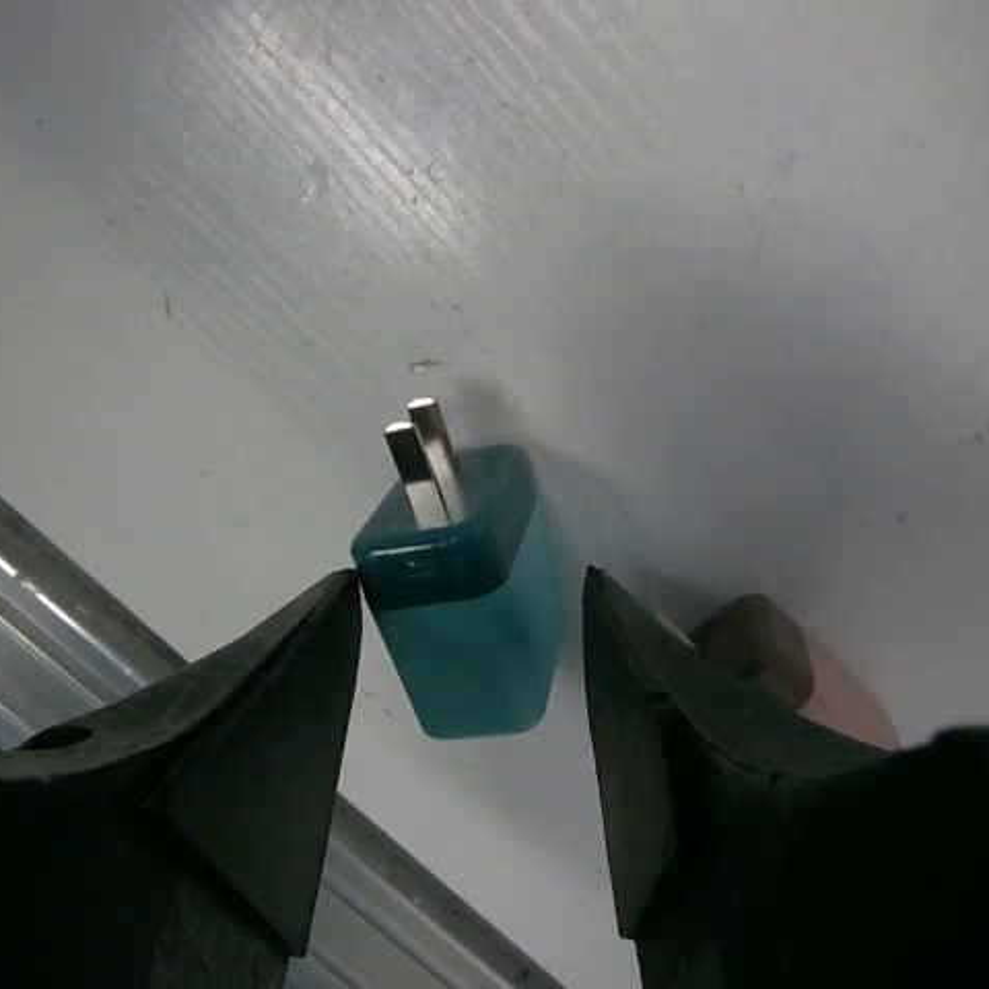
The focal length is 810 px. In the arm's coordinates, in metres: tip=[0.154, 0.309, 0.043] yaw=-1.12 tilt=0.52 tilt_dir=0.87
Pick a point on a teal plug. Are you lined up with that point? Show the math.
Teal plug: at (454, 547)
Going straight down, the gripper lands at: (467, 590)
Offset right in the picture ≈ 0.001 m
Offset up in the picture ≈ 0.013 m
Picture right, in the arm's axes = (cos(yaw), sin(yaw)) = (cos(-1.12), sin(-1.12)) = (0.436, -0.900)
Picture up, in the arm's axes = (-sin(yaw), cos(yaw)) = (0.900, 0.436)
Move = offset right × picture right + offset up × picture up = 0.001 × (0.436, -0.900) + 0.013 × (0.900, 0.436) = (0.012, 0.005) m
Goal = tip + move = (0.154, 0.309) + (0.012, 0.005) = (0.166, 0.314) m
Length of the move = √(0.012² + 0.005²) = 0.013 m
Lined up (within 0.02 m)? 0.013 < 0.02, so yes
